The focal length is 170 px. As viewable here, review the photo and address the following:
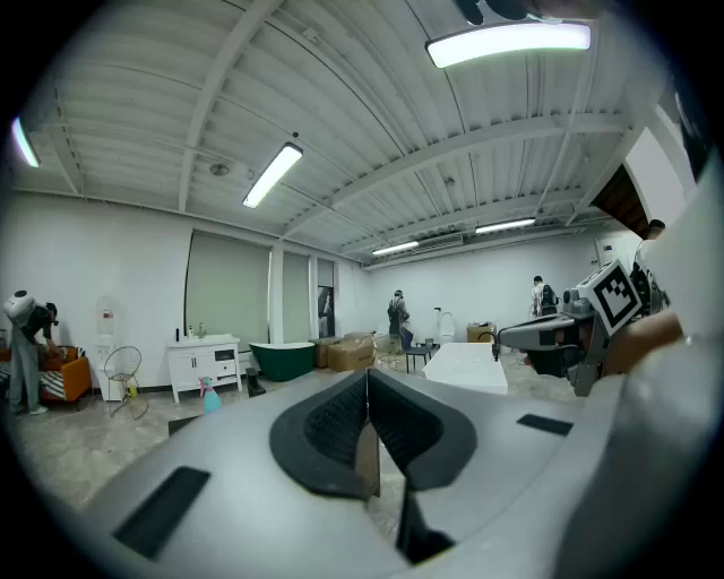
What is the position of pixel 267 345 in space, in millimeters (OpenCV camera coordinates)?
(-1658, 1003, 2711)

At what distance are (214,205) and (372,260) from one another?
432.4cm

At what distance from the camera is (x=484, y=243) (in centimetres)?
350.3

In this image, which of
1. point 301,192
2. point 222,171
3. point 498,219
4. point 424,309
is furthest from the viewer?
point 424,309

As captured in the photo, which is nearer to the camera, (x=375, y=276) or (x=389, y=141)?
(x=389, y=141)

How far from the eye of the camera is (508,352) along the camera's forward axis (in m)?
2.873

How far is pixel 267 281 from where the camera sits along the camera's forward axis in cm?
314.4

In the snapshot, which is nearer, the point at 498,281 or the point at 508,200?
the point at 508,200

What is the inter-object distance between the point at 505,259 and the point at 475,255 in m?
0.744

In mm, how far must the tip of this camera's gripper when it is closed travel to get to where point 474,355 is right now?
2222

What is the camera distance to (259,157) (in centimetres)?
145.6

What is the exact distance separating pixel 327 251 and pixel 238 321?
252.4cm

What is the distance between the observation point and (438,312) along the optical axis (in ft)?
14.188

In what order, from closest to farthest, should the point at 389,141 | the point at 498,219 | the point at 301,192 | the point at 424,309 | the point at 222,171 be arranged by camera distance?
the point at 222,171, the point at 389,141, the point at 301,192, the point at 498,219, the point at 424,309

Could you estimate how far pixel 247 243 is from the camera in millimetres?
2859

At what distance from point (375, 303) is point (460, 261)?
2.818 meters

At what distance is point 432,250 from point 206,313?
195.74 inches

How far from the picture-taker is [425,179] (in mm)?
2002

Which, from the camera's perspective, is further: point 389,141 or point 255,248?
point 255,248

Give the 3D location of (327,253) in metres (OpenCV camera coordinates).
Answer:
(-0.894, -0.915, 4.370)

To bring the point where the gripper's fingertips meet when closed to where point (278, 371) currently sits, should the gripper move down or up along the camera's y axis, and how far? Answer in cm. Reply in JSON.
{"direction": "down", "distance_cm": 124.7}

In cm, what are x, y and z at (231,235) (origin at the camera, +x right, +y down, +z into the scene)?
(-232.1, -94.7, 254.4)

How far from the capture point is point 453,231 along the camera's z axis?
3555 mm

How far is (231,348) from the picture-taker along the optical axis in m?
1.990

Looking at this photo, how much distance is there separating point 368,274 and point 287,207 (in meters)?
3.611

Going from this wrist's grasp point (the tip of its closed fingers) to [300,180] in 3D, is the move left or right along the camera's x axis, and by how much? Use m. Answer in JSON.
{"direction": "left", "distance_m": 0.810}

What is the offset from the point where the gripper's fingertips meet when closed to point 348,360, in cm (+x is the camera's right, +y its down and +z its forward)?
(-23.3, 121.7, 278.2)
